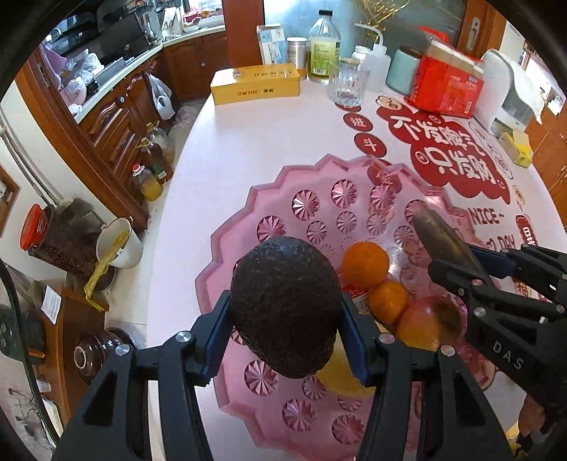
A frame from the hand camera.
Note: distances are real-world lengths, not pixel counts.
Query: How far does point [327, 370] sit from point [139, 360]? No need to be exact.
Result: 116 mm
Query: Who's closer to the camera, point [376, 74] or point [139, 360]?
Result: point [139, 360]
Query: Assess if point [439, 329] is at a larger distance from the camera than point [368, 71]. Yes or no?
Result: no
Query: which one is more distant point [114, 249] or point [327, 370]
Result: point [114, 249]
